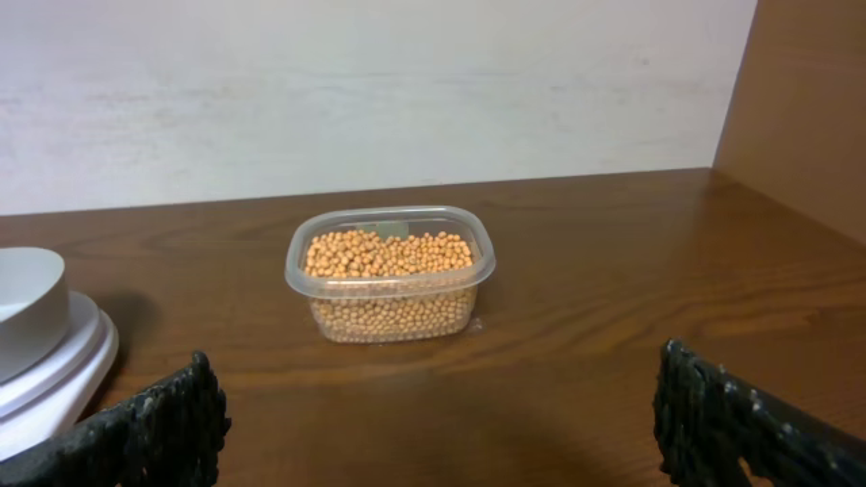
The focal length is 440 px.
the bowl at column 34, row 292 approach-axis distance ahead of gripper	6.5 inches.
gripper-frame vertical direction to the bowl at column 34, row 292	Down.
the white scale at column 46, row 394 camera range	11.0 inches.
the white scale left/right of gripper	Left.
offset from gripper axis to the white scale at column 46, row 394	Left: 9.7 inches, down: 5.3 inches.
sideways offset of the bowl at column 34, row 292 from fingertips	Left: 10.0 inches.
